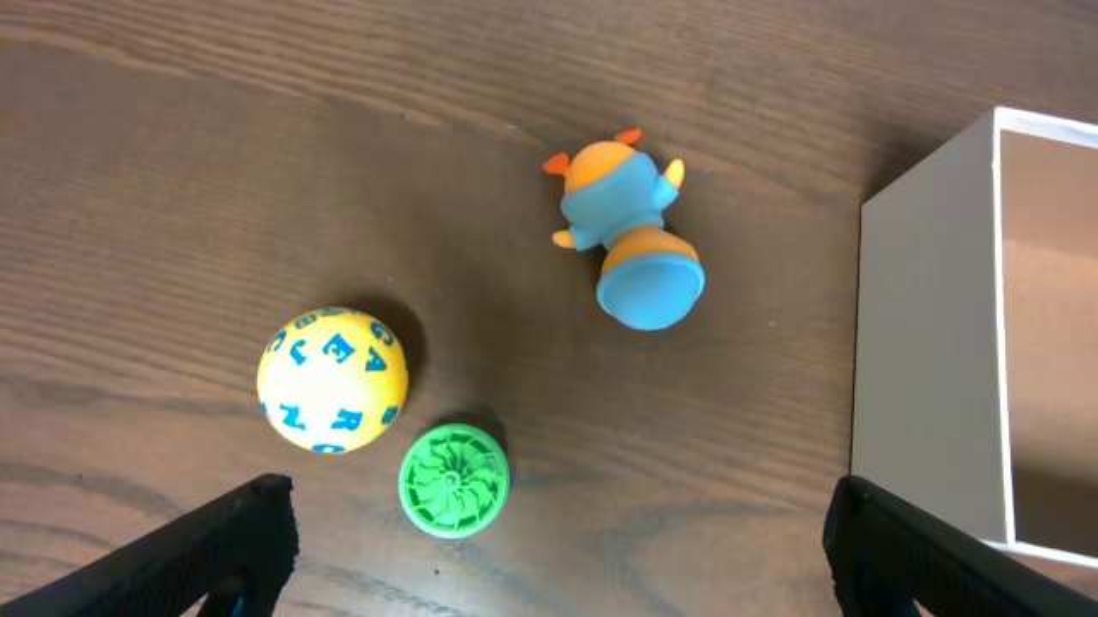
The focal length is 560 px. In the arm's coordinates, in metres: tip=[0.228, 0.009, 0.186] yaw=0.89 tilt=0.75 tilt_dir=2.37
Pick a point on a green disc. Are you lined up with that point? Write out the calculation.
Green disc: at (455, 473)
Where the gripper would land if lowered straight down: (520, 486)
Offset right in the picture ≈ -0.031 m
Offset up in the picture ≈ 0.005 m
Picture right, in the arm's axes = (cos(yaw), sin(yaw)) = (cos(0.89), sin(0.89)) = (0.629, 0.777)
Picture up, in the arm's axes = (-sin(yaw), cos(yaw)) = (-0.777, 0.629)
Move = offset right × picture right + offset up × picture up = -0.031 × (0.629, 0.777) + 0.005 × (-0.777, 0.629) = (-0.023, -0.021) m
New position = tip + move = (0.228, 0.009) + (-0.023, -0.021) = (0.205, -0.012) m
Distance to move = √((-0.023)² + (-0.021)²) = 0.031 m
Lined up (within 0.02 m)? 0.031 ≥ 0.02, so no
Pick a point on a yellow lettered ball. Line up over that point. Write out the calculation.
Yellow lettered ball: at (333, 371)
Where the gripper would land if lowered straight down: (520, 486)
Offset right in the picture ≈ -0.081 m
Offset up in the picture ≈ 0.046 m
Picture right, in the arm's axes = (cos(yaw), sin(yaw)) = (cos(0.89), sin(0.89)) = (0.629, 0.777)
Picture up, in the arm's axes = (-sin(yaw), cos(yaw)) = (-0.777, 0.629)
Move = offset right × picture right + offset up × picture up = -0.081 × (0.629, 0.777) + 0.046 × (-0.777, 0.629) = (-0.087, -0.034) m
New position = tip + move = (0.228, 0.009) + (-0.087, -0.034) = (0.141, -0.025) m
Distance to move = √((-0.087)² + (-0.034)²) = 0.093 m
Lined up already (within 0.02 m)? 0.093 ≥ 0.02, so no
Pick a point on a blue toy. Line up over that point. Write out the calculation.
Blue toy: at (620, 196)
Where the gripper would land if lowered straight down: (520, 486)
Offset right in the picture ≈ 0.046 m
Offset up in the picture ≈ 0.142 m
Picture right, in the arm's axes = (cos(yaw), sin(yaw)) = (cos(0.89), sin(0.89)) = (0.629, 0.777)
Picture up, in the arm's axes = (-sin(yaw), cos(yaw)) = (-0.777, 0.629)
Move = offset right × picture right + offset up × picture up = 0.046 × (0.629, 0.777) + 0.142 × (-0.777, 0.629) = (-0.081, 0.125) m
New position = tip + move = (0.228, 0.009) + (-0.081, 0.125) = (0.147, 0.134) m
Distance to move = √((-0.081)² + 0.125²) = 0.149 m
Lined up already (within 0.02 m)? 0.149 ≥ 0.02, so no
